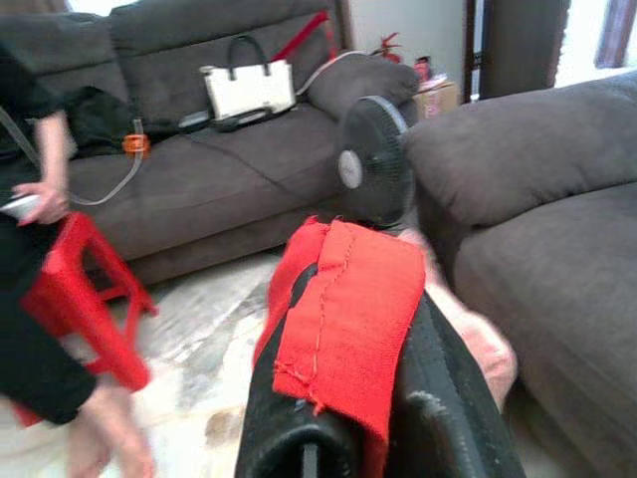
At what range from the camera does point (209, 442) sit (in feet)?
3.011

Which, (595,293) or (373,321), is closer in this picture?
(373,321)

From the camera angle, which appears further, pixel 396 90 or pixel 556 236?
pixel 396 90

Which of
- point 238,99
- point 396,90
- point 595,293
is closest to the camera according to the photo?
point 595,293

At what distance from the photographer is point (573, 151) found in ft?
2.374

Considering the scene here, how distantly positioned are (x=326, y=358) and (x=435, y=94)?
153.9 centimetres

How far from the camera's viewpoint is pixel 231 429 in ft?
3.071

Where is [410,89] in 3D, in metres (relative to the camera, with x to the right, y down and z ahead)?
(0.284, -0.434, 1.189)

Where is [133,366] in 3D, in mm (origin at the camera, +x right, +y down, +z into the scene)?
(-480, 349, 1061)

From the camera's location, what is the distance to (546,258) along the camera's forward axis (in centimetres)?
61.3

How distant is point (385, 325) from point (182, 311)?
53.07 inches

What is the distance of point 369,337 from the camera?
0.202ft

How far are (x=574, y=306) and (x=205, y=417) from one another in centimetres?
83.1

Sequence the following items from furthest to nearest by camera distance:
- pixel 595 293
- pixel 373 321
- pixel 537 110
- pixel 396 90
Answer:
pixel 396 90 → pixel 537 110 → pixel 595 293 → pixel 373 321

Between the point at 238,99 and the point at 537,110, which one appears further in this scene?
the point at 238,99

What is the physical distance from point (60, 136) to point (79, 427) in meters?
0.704

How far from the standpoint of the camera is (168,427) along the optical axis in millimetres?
971

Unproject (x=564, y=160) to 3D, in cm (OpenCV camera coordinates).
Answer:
(45.1, -13.4, 71.8)

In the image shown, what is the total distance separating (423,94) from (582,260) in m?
0.998

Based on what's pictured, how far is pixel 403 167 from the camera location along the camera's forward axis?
0.987 metres

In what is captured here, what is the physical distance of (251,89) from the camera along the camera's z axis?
1420 millimetres

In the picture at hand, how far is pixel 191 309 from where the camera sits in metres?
1.310

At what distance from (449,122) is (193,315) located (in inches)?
37.51
